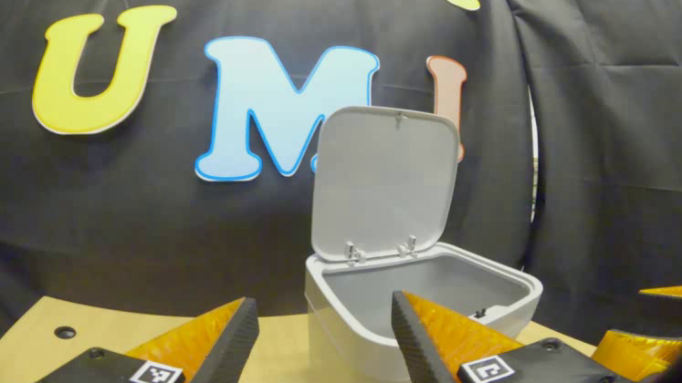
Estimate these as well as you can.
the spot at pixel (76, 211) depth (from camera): 42 centimeters.
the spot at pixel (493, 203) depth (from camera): 82 centimeters.
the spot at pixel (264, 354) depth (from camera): 49 centimeters.
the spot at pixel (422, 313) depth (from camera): 12 centimeters.
